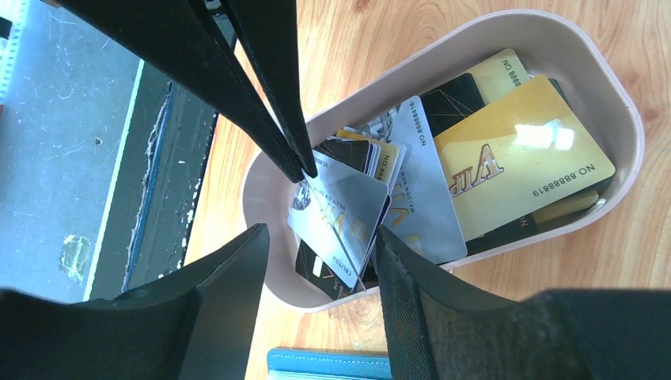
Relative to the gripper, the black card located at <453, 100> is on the right.
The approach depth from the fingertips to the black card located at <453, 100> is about 0.065 metres.
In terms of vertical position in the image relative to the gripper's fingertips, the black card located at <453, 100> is further up.
